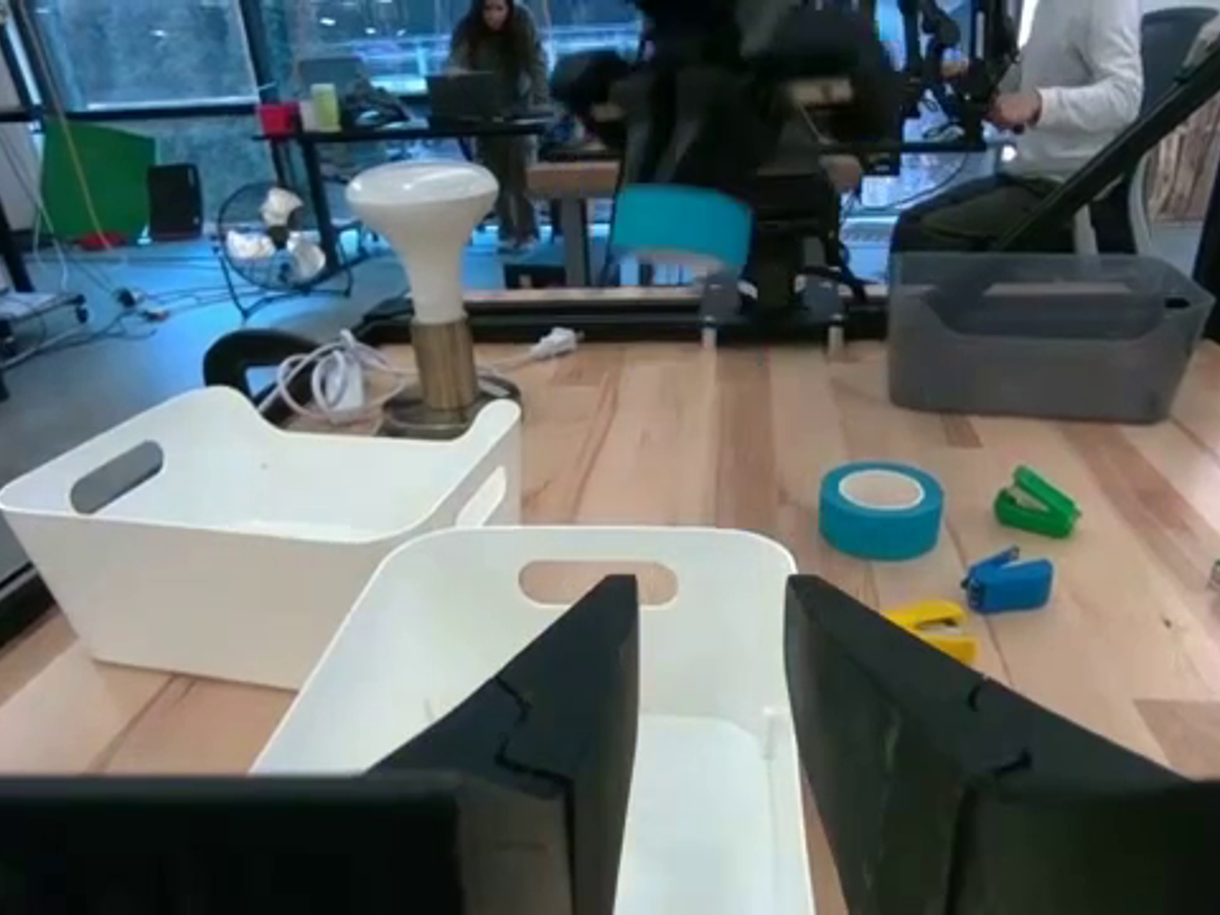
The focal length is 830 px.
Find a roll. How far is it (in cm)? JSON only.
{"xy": [880, 496], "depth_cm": 42.1}
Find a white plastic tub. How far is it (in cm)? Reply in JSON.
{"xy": [209, 555], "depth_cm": 30.6}
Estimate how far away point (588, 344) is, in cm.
73.6
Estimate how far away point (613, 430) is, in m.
0.565
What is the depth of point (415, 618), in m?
0.286
